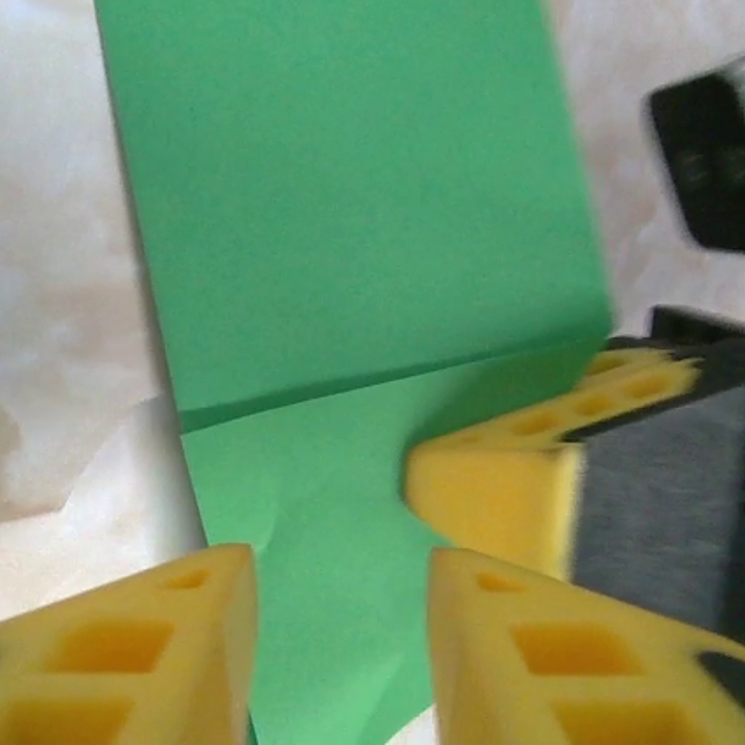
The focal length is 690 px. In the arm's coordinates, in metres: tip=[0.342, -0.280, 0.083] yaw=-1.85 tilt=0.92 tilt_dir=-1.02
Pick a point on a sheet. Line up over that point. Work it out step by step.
Sheet: at (348, 183)
Where the gripper would land: (124, 533)
Offset right in the image ≈ 0.030 m
Offset up in the image ≈ 0.075 m
Image right, in the arm's axes = (cos(yaw), sin(yaw)) = (cos(-1.85), sin(-1.85)) = (-0.276, -0.961)
Image up, in the arm's axes = (-sin(yaw), cos(yaw)) = (0.961, -0.276)
Move = offset right × image right + offset up × image up = 0.030 × (-0.276, -0.961) + 0.075 × (0.961, -0.276) = (0.064, -0.050) m
Goal = tip + move = (0.342, -0.280) + (0.064, -0.050) = (0.406, -0.330) m
Length of the move = √(0.064² + (-0.050)²) = 0.081 m
Already lined up (within 0.02 m)? 0.081 ≥ 0.02, so no
